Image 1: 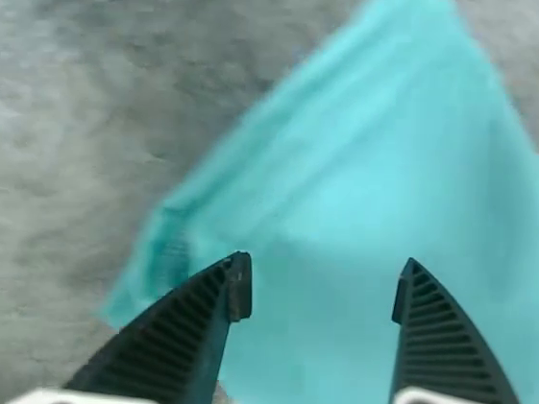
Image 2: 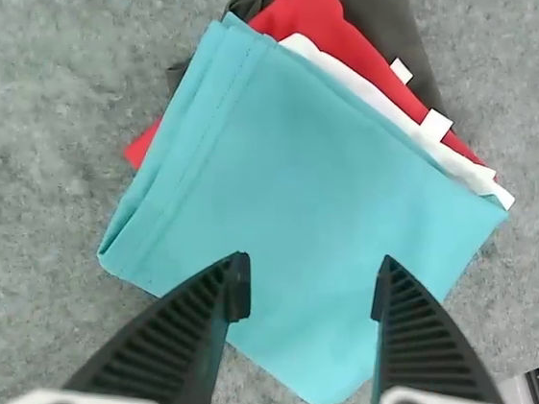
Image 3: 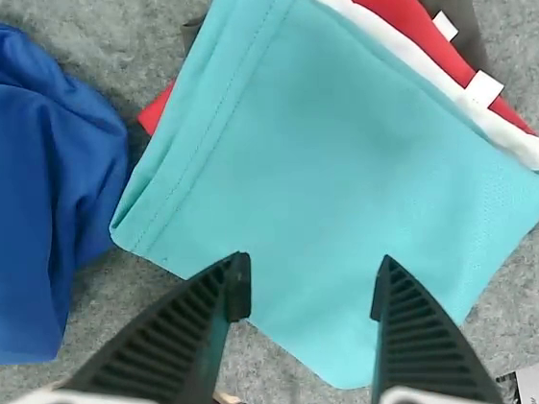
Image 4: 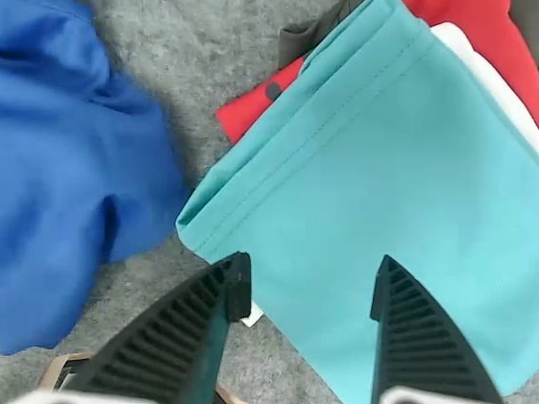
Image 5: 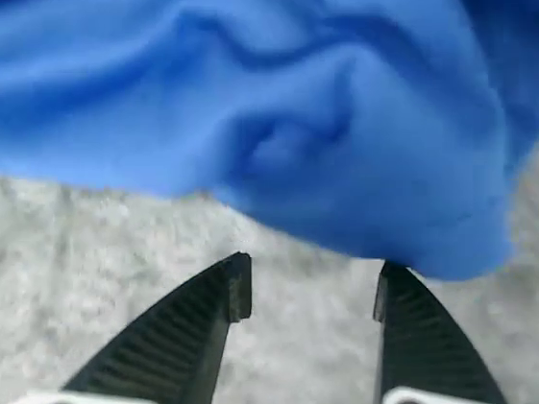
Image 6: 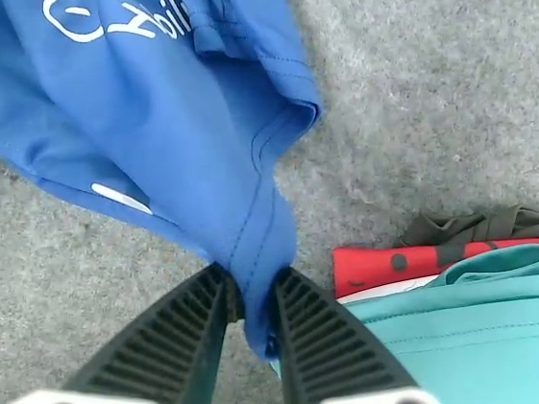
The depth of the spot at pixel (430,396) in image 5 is 0.076 m.
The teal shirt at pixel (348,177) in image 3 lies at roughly 0.187 m from the camera.
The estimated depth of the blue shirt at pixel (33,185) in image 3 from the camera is 0.199 m.
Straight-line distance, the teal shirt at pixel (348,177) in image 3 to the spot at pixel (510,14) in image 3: 0.169 m.
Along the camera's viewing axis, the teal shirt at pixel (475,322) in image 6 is 0.182 m out.
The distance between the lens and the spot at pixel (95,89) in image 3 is 0.243 m.
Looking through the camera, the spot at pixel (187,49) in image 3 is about 0.238 m away.
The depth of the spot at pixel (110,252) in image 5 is 0.151 m.
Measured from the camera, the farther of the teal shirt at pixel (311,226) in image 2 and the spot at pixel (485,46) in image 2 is the spot at pixel (485,46) in image 2.
